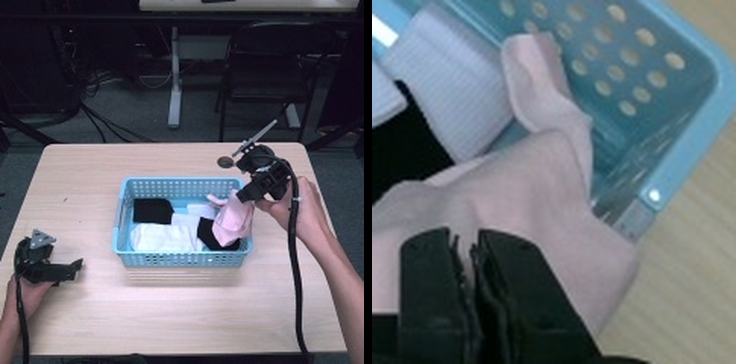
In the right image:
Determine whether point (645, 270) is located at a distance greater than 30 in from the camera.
no
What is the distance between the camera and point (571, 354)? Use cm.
8 cm
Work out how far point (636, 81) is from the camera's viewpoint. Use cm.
29 cm
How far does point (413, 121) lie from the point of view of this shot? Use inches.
11 in
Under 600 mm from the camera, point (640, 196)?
yes
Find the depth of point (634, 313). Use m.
0.31 m
